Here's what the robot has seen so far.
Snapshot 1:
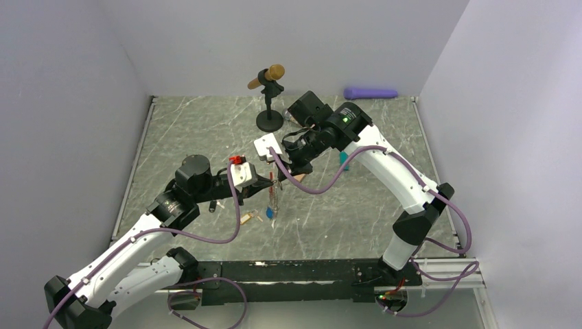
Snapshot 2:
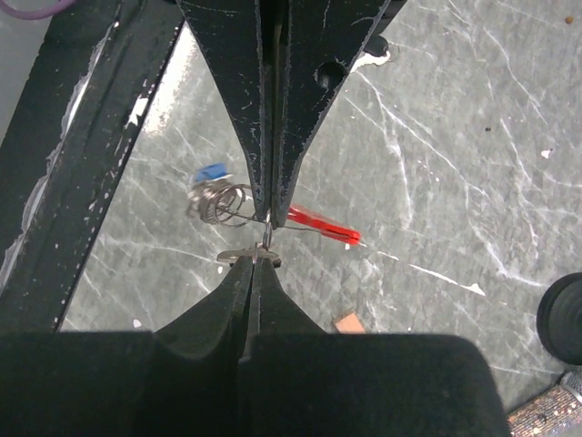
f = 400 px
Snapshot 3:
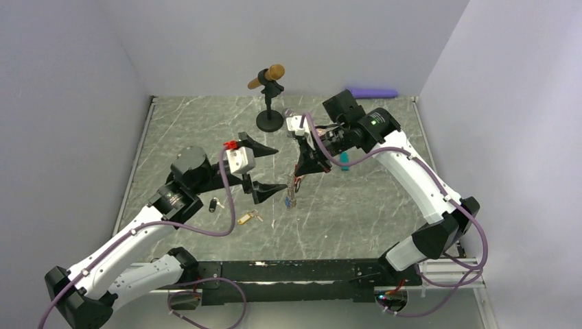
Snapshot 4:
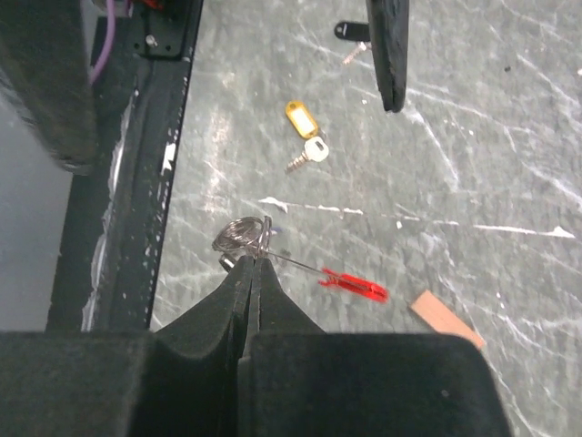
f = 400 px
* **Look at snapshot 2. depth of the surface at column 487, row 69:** 46 centimeters
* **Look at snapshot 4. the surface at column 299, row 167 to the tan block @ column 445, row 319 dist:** 22 centimeters
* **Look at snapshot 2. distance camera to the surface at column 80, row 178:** 40 centimeters
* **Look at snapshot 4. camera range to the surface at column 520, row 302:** 41 centimeters
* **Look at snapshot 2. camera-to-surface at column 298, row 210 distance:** 43 centimeters
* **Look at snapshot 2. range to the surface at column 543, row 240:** 48 centimeters
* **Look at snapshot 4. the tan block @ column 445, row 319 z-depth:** 40 centimeters
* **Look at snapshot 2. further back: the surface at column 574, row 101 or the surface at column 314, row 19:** the surface at column 574, row 101
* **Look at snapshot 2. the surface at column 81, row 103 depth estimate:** 39 centimeters
